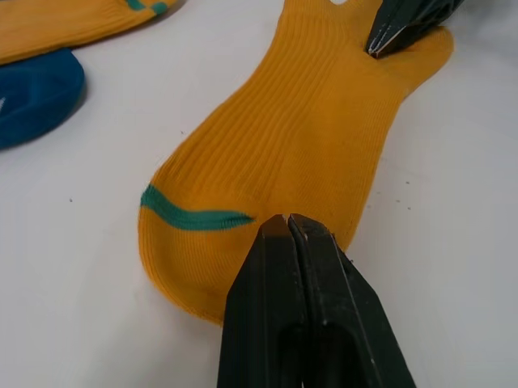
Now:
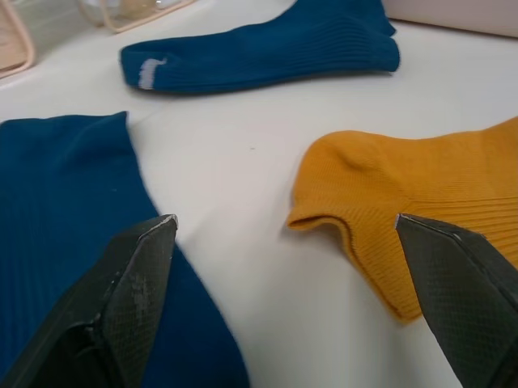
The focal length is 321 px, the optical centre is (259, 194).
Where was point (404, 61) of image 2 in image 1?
out of view
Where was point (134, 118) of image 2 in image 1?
out of view
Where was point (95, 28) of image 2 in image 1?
out of view
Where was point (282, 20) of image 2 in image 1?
out of view
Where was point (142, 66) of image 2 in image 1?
out of view
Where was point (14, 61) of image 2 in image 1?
out of view
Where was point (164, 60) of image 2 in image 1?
out of view
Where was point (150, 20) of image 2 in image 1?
out of view
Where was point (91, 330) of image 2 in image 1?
on the gripper
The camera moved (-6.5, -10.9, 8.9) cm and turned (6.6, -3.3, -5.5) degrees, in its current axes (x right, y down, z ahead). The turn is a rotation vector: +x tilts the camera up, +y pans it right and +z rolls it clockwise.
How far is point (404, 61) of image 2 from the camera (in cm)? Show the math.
Same point in image 1: out of view, so can't triangulate
Estimated depth ~ 23.7 cm
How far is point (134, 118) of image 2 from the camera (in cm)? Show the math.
Same point in image 1: out of view, so can't triangulate
Estimated depth ~ 20.6 cm
